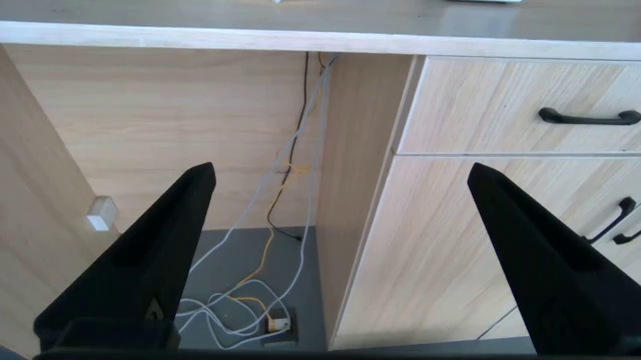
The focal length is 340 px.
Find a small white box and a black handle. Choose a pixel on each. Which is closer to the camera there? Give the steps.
Small white box: at (100, 212), depth ≈ 101.9 cm
Black handle: at (588, 118), depth ≈ 37.8 cm
Comparison: 37.8 < 101.9
Answer: black handle
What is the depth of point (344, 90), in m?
0.641
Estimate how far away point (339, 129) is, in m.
0.704
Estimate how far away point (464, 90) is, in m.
0.345
